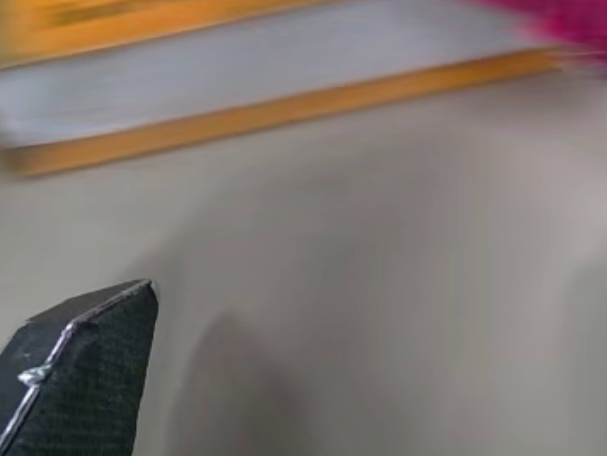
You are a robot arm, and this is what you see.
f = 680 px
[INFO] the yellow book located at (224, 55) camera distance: 12.3 centimeters
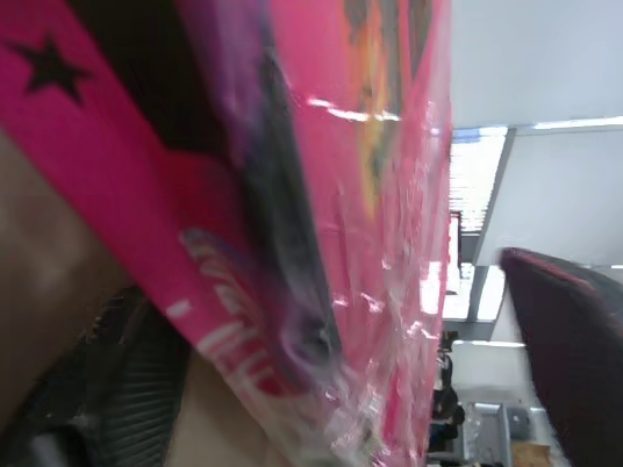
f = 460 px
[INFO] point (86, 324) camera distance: 6.7 centimeters
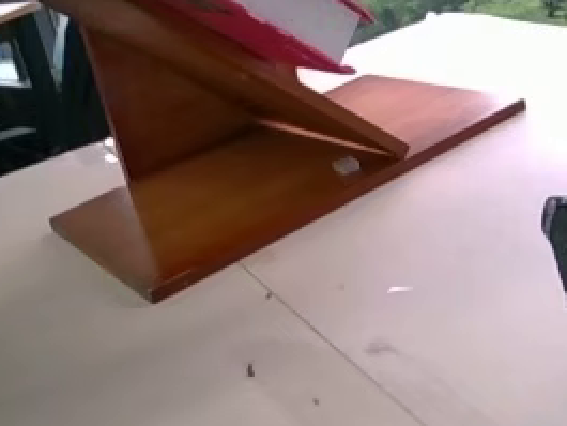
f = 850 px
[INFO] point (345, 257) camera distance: 44.5 centimeters
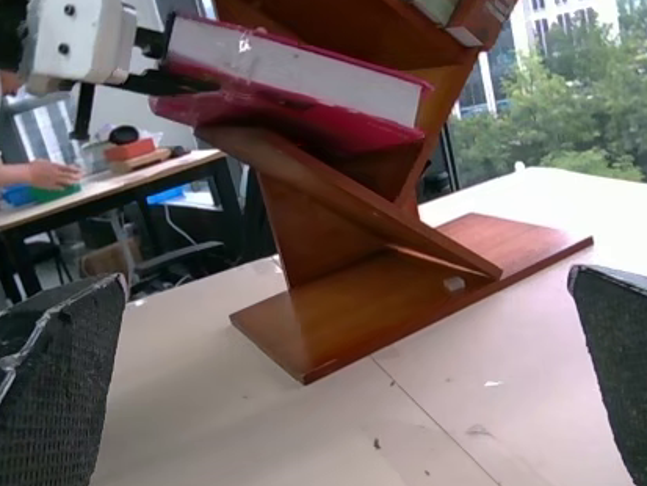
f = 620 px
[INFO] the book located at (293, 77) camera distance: 35.8 centimeters
